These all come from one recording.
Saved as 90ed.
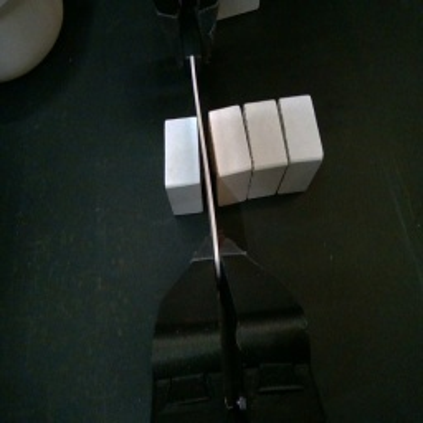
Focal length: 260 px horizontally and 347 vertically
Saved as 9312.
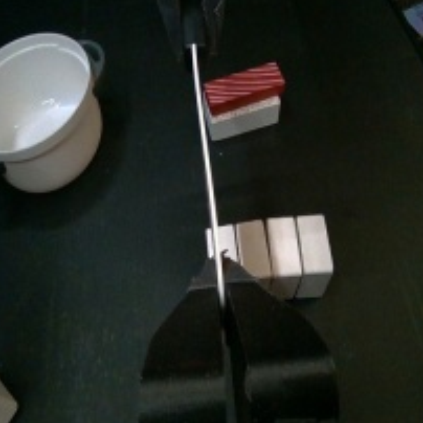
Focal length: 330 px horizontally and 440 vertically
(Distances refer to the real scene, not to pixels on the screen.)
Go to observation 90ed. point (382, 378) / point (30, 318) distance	9.0 inches.
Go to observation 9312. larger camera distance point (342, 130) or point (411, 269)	Point (342, 130).
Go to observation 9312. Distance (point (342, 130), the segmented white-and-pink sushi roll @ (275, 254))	5.8 inches.
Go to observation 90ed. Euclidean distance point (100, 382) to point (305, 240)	6.0 inches.
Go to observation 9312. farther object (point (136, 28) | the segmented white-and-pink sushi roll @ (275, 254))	Point (136, 28).
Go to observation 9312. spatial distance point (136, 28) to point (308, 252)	11.5 inches.
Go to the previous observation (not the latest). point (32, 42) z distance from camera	8.1 inches.
